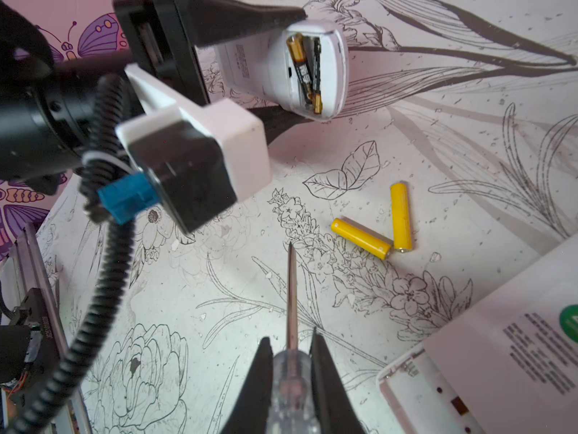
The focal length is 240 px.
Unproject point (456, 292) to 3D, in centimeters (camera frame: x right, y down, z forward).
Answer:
(9.6, 4.0, 14.1)

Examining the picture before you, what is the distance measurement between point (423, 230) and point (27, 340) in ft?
1.55

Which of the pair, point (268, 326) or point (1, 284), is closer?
point (268, 326)

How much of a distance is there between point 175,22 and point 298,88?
8.5 centimetres

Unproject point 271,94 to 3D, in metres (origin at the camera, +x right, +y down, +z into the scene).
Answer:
(-0.014, -0.094, 0.198)

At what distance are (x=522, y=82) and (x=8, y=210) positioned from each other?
79.8cm

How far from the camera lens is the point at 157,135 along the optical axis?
0.09 metres

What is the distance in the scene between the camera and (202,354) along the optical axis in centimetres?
21.2

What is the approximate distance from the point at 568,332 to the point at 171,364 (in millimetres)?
267

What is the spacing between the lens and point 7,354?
296 millimetres

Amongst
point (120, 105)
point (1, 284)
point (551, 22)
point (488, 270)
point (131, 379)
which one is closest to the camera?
point (120, 105)

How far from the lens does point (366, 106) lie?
207 millimetres

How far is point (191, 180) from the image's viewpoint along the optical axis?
86mm

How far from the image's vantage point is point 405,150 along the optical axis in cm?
17.9

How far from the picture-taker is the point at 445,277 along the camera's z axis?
0.476ft

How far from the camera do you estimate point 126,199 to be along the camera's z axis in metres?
0.09

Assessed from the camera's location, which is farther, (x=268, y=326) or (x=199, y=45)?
(x=268, y=326)
